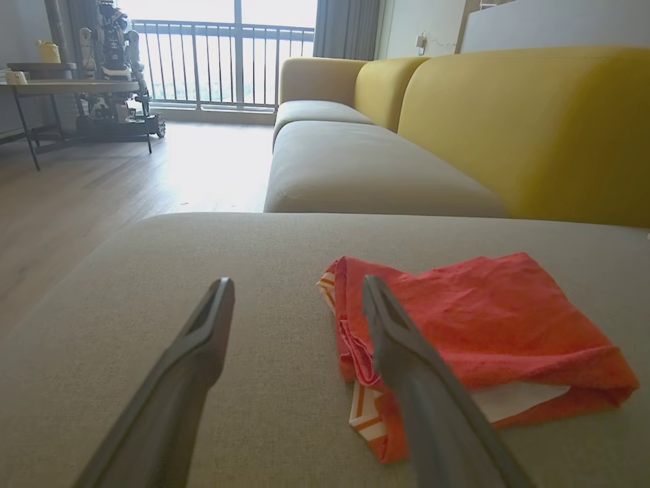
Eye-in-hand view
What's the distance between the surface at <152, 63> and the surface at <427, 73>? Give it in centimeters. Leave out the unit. 307
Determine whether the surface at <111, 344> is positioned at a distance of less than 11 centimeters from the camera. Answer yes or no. no
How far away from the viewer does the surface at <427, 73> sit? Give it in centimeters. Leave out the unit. 140
